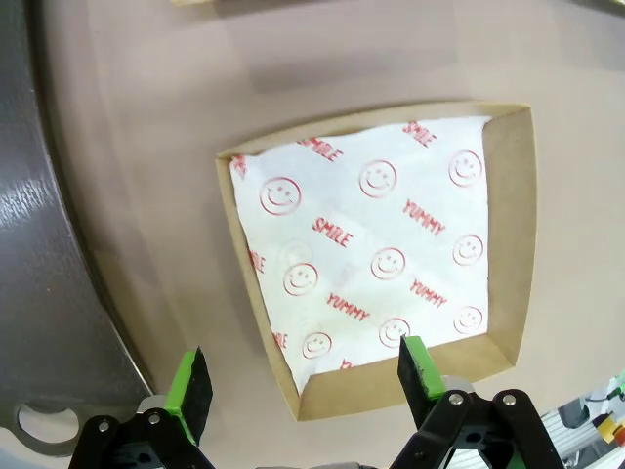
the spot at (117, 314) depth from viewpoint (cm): 17.9
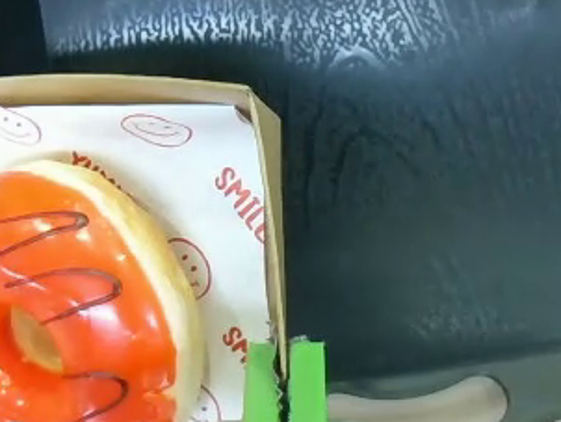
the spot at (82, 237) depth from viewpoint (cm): 15.0
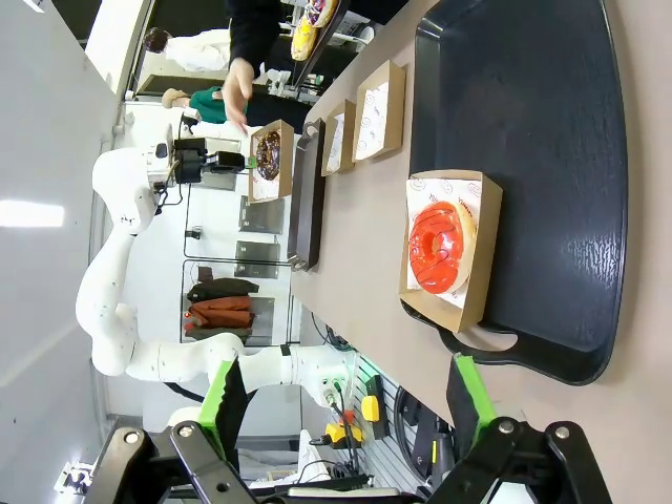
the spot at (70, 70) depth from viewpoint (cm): 217.2
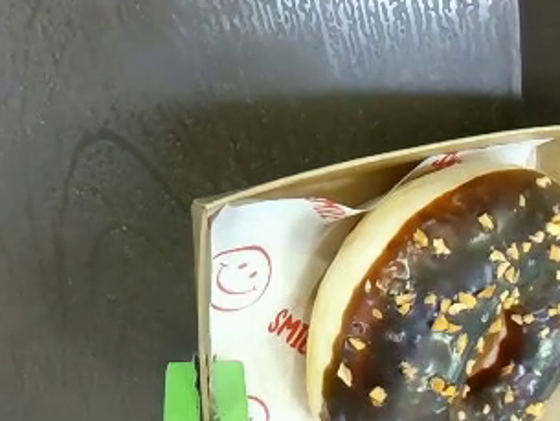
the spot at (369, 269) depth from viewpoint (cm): 15.2
